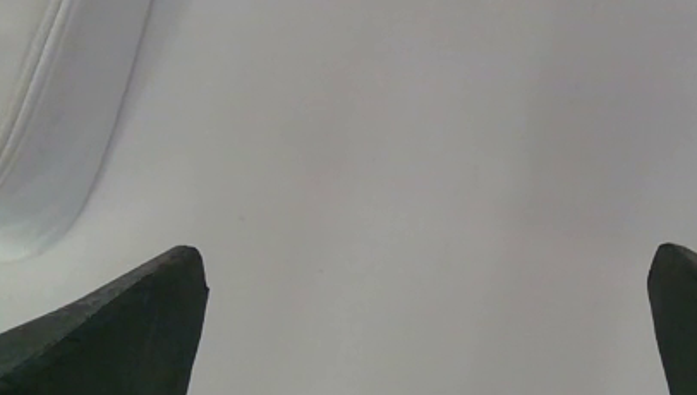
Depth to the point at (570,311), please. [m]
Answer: The point at (570,311) sits about 0.372 metres away.
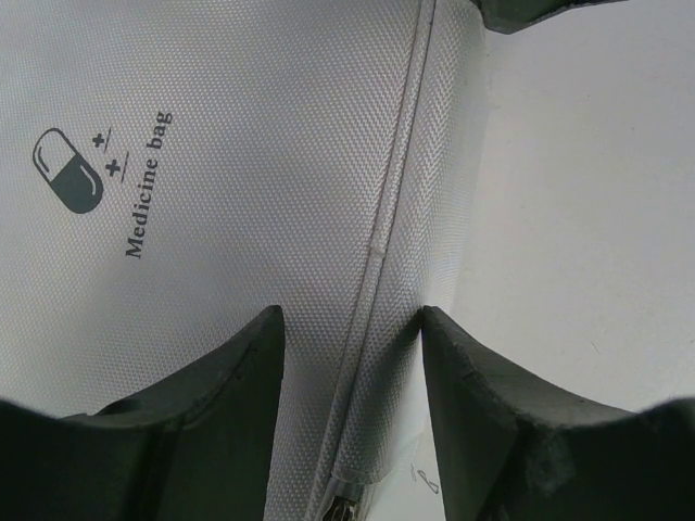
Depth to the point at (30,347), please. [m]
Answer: The point at (30,347) sits about 0.181 metres away.
